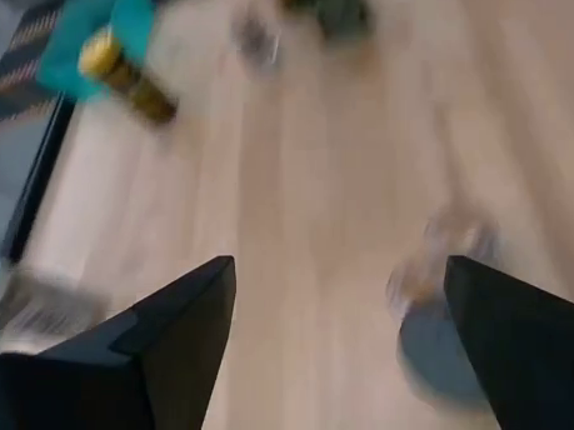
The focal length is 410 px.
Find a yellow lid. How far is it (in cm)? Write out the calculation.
Pixel: (100, 53)
Edges: (81, 72), (114, 38)
Size in the image = sqrt((114 - 81)^2 + (72 - 38)^2) = 47 px
Actual size: about 4.9 cm
Distance from the camera = focal length * actual size / size in the image = 410 * 4.9 / 47 = 42.7 cm
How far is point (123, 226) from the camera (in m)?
0.436
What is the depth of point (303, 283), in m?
0.319
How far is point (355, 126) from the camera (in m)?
0.370
